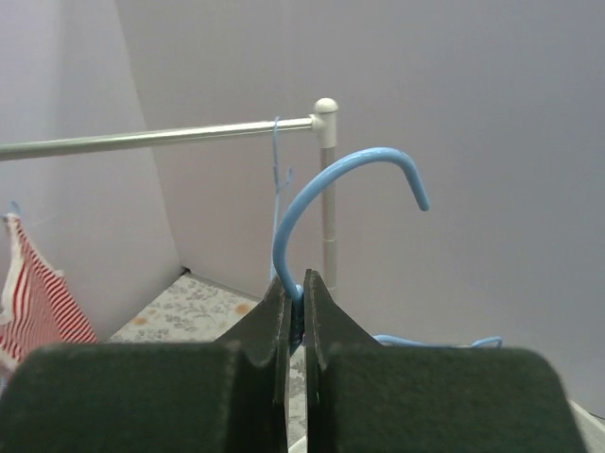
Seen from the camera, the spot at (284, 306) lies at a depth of 10.3 cm.
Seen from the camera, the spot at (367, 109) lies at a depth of 65.0 cm.
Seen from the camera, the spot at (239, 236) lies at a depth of 94.6 cm.
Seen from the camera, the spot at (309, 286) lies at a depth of 11.9 cm.
